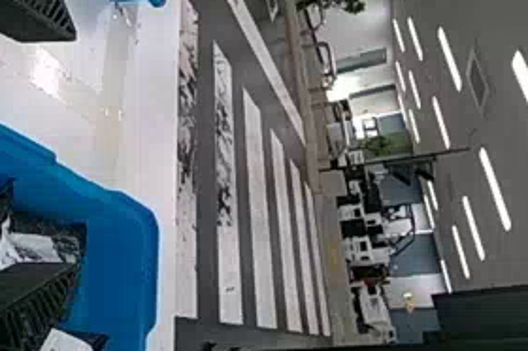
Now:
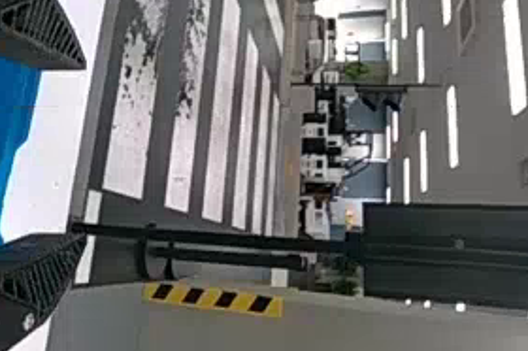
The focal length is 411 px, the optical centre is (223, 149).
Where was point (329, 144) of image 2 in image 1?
[368, 223]
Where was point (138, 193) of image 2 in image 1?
[193, 312]
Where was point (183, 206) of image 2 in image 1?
[238, 318]
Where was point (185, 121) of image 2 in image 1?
[227, 229]
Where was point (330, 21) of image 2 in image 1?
[344, 103]
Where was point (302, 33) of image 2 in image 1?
[319, 119]
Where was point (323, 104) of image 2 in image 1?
[354, 184]
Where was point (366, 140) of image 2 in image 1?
[406, 213]
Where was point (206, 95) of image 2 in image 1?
[242, 198]
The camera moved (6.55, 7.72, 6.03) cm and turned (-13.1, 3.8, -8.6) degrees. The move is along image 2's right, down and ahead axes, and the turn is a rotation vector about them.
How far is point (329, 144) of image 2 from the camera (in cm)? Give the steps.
In image 1: (368, 223)
Lens distortion: small
Without the rotation = (368, 223) rotated by (13.1, -3.8, 8.6) degrees = (330, 146)
Disparity in y = 146 - 144 = 2 px, too small to triangulate
Depth ≈ 996.5 cm
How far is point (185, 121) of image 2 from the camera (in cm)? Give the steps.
In image 1: (227, 229)
Lens distortion: small
Without the rotation = (227, 229) rotated by (13.1, -3.8, 8.6) degrees = (195, 132)
Disparity in y = 132 - 121 = 11 px
Pixels from centre = 132 - 149 = -17 px
Depth = (focal length × move down - pixels from centre × move ahead) / disparity = (411 × 7.72 - (-17) × 6.03) / 11 = (3172.92 - (-102.51)) / 11 = 3275.43 / 11 = 297.8 cm
